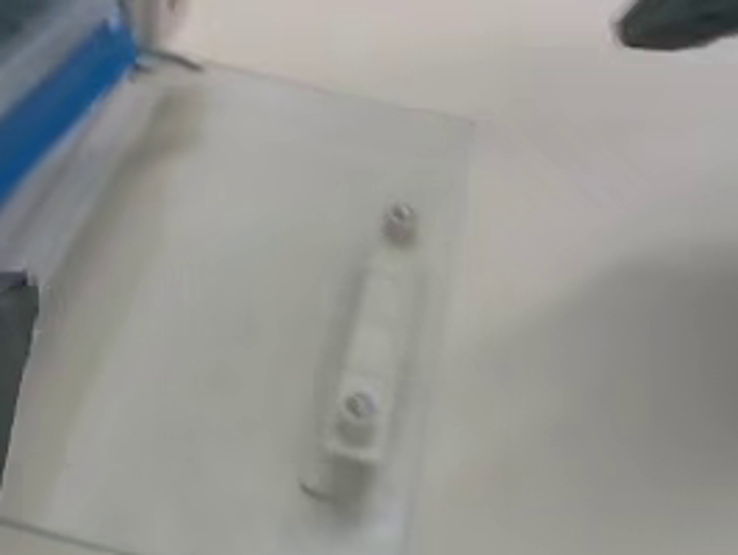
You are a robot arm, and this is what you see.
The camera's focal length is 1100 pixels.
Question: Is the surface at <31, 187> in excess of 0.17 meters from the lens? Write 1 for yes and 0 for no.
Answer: 1

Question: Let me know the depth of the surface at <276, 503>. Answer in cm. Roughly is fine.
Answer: 32 centimeters

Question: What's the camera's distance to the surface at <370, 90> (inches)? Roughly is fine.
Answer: 19 inches

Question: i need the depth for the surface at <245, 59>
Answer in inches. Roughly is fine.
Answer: 19 inches

